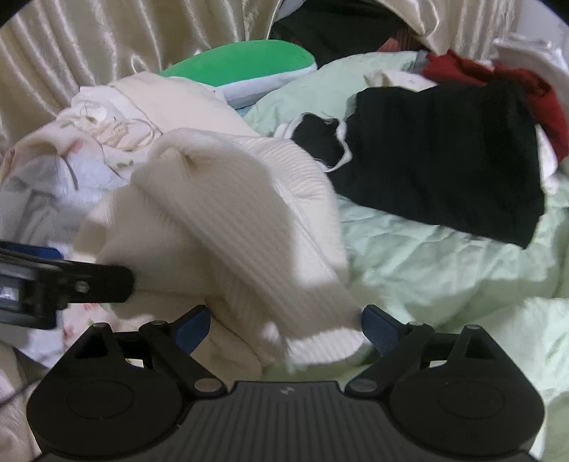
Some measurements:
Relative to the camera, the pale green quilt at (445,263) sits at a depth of 8.1 inches.
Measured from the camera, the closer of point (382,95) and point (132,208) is point (132,208).
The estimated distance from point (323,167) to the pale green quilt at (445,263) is 5.6 inches.
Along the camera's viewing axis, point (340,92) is 12.8 inches out.
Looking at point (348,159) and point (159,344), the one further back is point (348,159).
